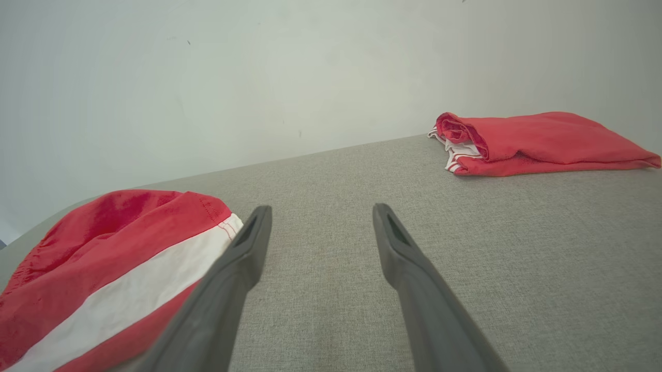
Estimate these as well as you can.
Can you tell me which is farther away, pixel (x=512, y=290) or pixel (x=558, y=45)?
Pixel (x=558, y=45)
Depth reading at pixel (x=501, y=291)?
18.0 cm
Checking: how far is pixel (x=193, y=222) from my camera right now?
23.4 cm
